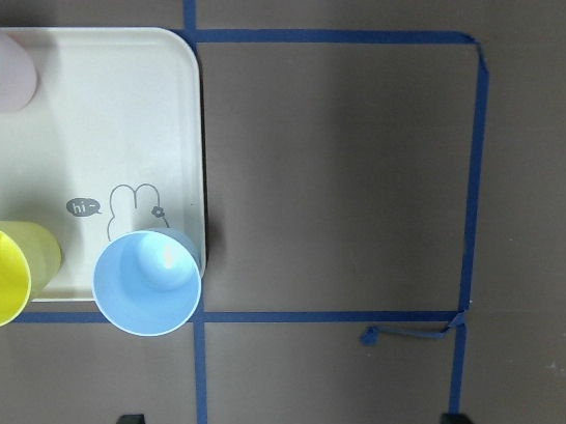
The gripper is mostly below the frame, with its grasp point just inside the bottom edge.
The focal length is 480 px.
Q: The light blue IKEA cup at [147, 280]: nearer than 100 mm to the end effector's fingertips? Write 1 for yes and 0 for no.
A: 0
